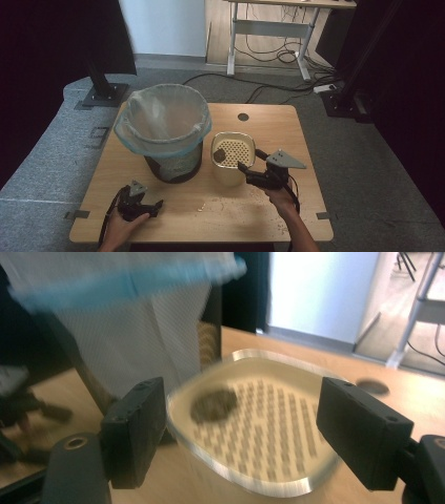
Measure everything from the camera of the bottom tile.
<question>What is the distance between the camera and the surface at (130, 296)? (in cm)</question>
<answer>18.5 centimeters.</answer>
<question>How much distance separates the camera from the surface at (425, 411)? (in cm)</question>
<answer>35.3 centimeters.</answer>
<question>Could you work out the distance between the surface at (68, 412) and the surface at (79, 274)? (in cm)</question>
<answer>27.9 centimeters.</answer>
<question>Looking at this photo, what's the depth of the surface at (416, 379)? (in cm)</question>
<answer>41.8 centimeters.</answer>
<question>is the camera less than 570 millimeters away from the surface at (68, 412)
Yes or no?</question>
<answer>Yes.</answer>
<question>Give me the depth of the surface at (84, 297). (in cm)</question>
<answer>18.3 centimeters.</answer>
